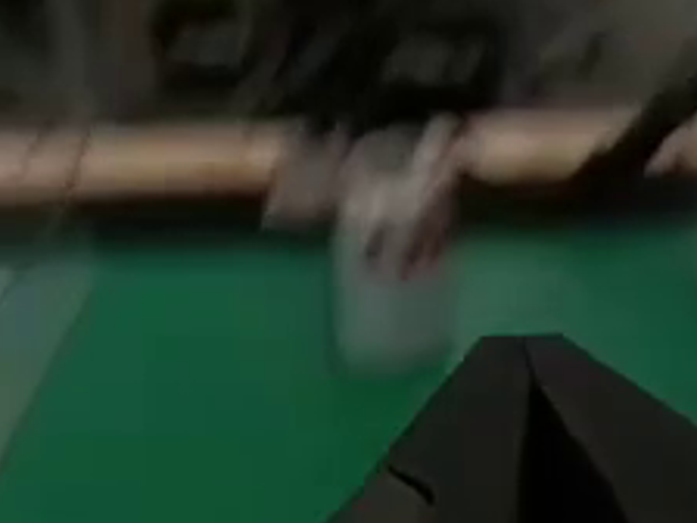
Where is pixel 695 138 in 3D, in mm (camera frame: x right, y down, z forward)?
(271, -96, 766)

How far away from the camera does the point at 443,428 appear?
8.1 cm

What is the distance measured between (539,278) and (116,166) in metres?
0.36

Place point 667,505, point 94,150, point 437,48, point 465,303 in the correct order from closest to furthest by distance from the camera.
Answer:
point 667,505, point 437,48, point 465,303, point 94,150

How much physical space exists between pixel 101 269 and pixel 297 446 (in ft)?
0.79

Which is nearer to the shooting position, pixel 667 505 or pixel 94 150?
pixel 667 505

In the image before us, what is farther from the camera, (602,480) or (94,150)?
(94,150)

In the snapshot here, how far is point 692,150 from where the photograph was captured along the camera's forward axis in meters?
0.76

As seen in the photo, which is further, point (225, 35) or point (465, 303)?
point (465, 303)

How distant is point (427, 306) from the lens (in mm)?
580

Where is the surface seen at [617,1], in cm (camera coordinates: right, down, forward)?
(88.7, -85.6, 322.5)

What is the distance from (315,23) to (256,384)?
0.695ft

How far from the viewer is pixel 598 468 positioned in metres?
0.07

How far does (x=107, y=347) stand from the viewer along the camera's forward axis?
25.07 inches

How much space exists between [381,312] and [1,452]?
8.57 inches

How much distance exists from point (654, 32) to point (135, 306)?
115.53 inches

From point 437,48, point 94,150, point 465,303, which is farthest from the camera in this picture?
point 94,150

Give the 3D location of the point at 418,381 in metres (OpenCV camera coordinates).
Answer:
(0.042, 0.069, 0.592)

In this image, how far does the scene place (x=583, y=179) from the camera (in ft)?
2.40

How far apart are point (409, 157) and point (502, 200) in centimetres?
18.2

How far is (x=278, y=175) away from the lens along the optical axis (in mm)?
790

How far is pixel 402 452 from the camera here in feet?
0.25

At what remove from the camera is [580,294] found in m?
0.66
